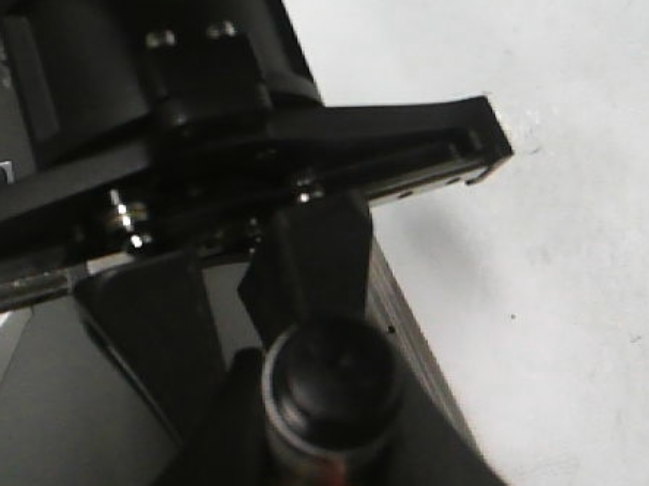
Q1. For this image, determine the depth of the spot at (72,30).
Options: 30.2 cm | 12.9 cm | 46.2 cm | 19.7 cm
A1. 12.9 cm

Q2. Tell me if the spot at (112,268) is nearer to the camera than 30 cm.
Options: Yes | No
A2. Yes

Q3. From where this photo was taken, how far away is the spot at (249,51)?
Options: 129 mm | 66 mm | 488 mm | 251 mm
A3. 129 mm

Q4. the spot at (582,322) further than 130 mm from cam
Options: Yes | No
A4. Yes

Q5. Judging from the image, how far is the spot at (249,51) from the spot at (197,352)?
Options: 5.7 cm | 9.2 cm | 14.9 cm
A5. 5.7 cm

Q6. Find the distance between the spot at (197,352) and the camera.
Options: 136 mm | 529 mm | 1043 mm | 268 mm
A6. 136 mm

